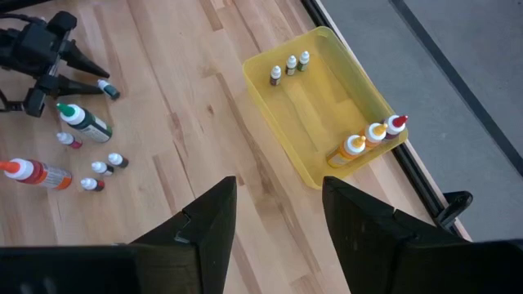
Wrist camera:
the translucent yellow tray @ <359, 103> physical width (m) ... 0.202
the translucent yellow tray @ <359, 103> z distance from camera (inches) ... 20.2
